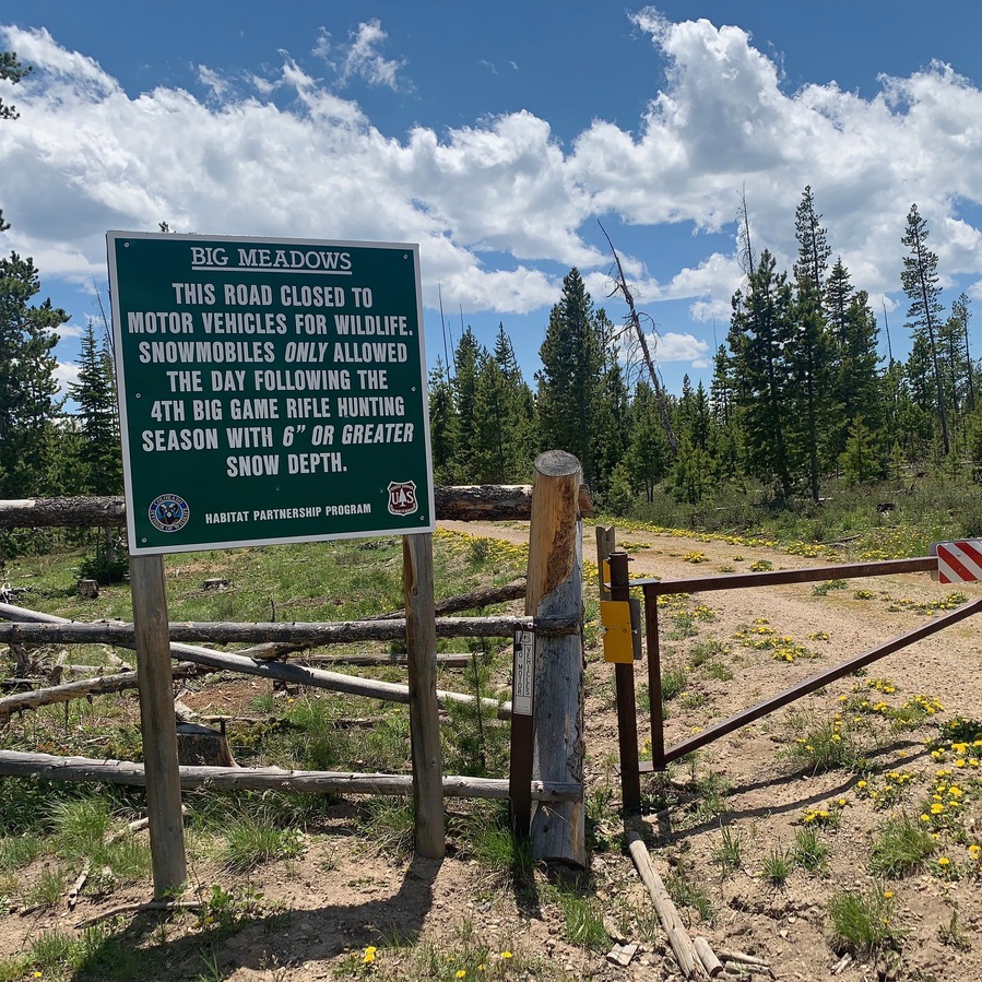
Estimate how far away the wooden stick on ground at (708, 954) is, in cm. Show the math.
Edges: (694, 937), (718, 974)
True size ≈ 20.5 cm
Size in pixels = √((718 − 694)² + (974 − 937)²) = 44 px
Focal length ≈ 740 px
Depth = focal length × true size / size in pixels = 740 × 20.5 / 44 = 344.8 cm
